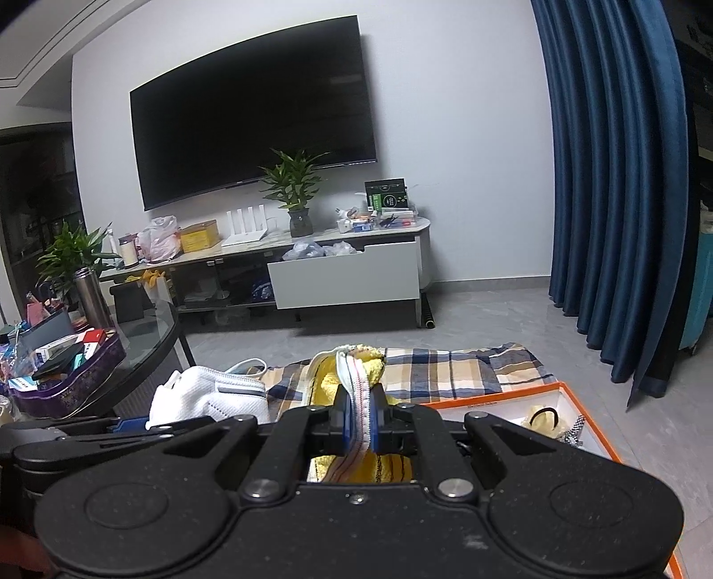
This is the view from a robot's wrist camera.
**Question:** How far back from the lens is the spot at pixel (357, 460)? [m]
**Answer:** ~0.11 meters

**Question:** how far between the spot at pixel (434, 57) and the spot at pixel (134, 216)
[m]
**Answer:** ~1.99 meters

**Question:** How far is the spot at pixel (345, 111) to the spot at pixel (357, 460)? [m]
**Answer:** ~1.60 meters

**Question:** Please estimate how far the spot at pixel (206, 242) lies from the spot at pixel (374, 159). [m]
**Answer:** ~0.95 meters

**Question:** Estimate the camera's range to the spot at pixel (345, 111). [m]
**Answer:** ~1.37 meters

